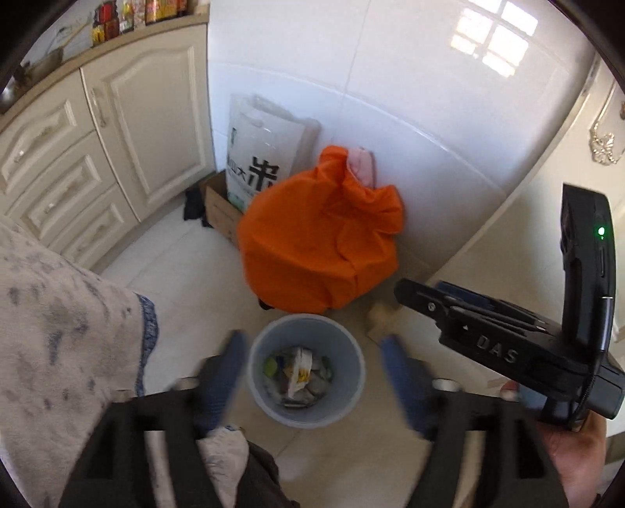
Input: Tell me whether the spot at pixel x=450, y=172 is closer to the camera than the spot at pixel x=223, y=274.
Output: yep
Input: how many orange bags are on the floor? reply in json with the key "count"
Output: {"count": 1}
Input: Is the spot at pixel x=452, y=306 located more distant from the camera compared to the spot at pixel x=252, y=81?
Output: nope
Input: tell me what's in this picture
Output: A wide-angle view of a kitchen corner with cream cabinets, an orange bag, a white bag and a bucket of trash on a tiled floor, with black gripper parts and a hand in the foreground.
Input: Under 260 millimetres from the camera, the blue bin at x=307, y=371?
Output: nope
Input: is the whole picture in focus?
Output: No, the gripper parts close to the camera at the bottom are blurry while the rest is fairly clear.
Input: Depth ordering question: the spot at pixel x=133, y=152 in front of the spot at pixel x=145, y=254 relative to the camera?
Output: yep
